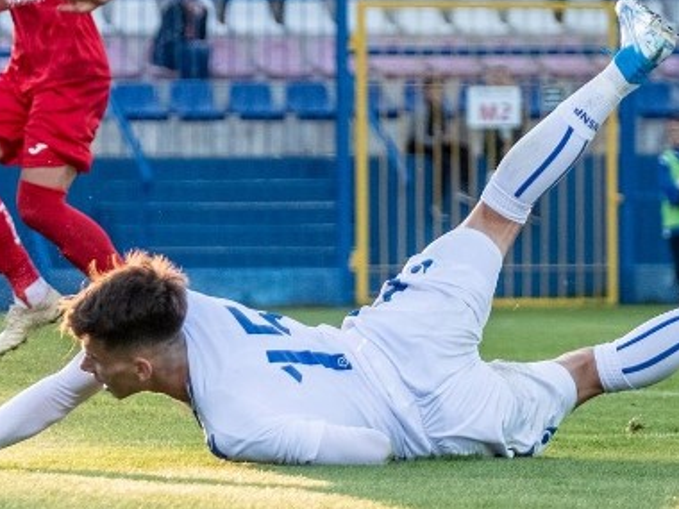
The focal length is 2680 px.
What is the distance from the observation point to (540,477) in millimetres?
7863

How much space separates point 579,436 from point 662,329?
4.21ft

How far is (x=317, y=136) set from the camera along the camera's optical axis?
21.1 metres

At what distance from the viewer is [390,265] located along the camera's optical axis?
2088 centimetres

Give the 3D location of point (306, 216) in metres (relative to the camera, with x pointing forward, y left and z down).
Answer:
(21.15, 0.26, -0.30)

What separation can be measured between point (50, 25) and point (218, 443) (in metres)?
4.27

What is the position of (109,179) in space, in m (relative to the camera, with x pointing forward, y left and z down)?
(20.81, 1.79, -0.58)

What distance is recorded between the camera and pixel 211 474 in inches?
311

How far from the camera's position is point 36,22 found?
38.7ft

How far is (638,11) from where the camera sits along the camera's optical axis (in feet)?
33.3

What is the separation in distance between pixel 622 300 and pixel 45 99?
10.5 m

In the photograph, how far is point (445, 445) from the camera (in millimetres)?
8299

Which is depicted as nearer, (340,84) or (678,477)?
(678,477)

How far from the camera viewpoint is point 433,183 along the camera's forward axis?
20766 millimetres

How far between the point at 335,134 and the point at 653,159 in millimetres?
2819

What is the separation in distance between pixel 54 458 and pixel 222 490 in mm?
1289

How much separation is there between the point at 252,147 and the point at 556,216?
8.09 feet

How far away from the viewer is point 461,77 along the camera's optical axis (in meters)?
21.2

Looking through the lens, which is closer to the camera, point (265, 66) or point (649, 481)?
point (649, 481)

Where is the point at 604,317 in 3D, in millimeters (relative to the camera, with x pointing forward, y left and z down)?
(19352, -1901, 447)

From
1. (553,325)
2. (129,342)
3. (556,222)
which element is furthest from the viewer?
(556,222)

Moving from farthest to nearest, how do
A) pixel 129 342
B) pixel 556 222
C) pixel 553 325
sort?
1. pixel 556 222
2. pixel 553 325
3. pixel 129 342

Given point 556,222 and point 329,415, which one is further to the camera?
point 556,222
